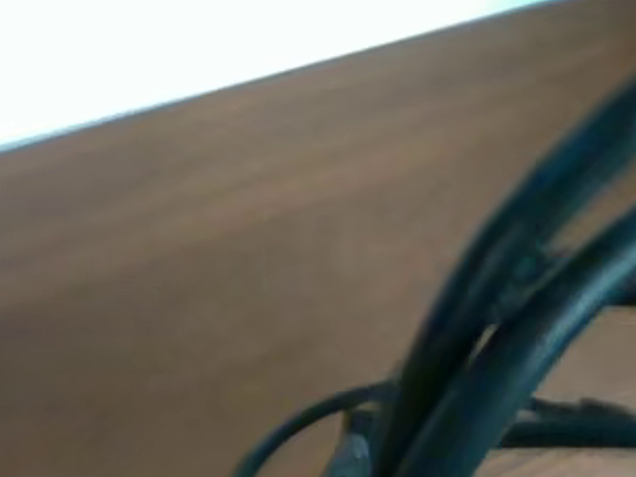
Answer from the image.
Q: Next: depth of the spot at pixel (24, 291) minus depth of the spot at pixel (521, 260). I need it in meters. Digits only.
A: 0.440
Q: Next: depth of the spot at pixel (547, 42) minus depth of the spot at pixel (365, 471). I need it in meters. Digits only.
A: 0.599
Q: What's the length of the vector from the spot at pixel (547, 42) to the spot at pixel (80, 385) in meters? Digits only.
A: 0.537
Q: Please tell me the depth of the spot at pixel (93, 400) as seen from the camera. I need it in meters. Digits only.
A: 0.471
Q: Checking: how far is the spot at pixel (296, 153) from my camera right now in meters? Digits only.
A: 0.590
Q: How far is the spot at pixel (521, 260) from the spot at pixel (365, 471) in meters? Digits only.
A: 0.031
